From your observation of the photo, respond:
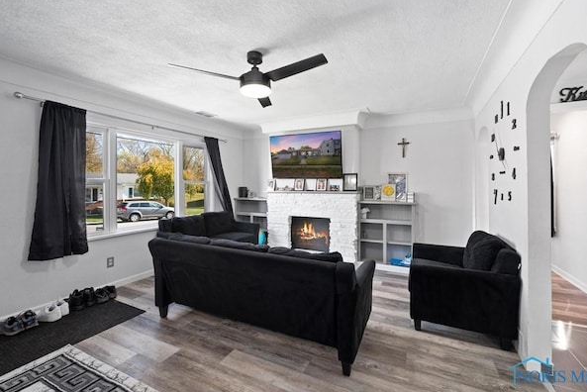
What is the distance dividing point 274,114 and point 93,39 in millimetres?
2769

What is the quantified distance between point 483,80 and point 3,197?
17.6 ft

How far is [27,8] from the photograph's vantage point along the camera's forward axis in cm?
191

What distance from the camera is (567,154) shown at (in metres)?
3.53

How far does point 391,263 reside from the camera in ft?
14.6

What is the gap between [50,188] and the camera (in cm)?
298

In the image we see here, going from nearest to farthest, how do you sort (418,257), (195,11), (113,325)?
(195,11), (113,325), (418,257)

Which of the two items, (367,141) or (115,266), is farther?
(367,141)

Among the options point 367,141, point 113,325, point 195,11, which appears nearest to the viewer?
point 195,11

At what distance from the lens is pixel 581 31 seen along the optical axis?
4.12 feet

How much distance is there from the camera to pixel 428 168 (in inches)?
175

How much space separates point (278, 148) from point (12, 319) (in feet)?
13.7

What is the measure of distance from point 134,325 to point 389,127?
15.4 ft

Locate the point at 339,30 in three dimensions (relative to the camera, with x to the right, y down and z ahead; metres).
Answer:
(0.38, -1.36, 2.11)

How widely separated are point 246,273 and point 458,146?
3.99 metres

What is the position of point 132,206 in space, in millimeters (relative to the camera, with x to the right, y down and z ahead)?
(-2528, 158, 4183)

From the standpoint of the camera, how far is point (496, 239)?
8.13 feet

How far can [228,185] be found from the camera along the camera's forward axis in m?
5.71

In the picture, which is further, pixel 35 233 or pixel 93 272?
pixel 93 272

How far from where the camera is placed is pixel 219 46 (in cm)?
235

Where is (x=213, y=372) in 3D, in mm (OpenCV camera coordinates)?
(-595, 1318, 1987)

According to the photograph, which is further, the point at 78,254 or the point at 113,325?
the point at 78,254

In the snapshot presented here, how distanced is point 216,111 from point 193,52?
6.71ft
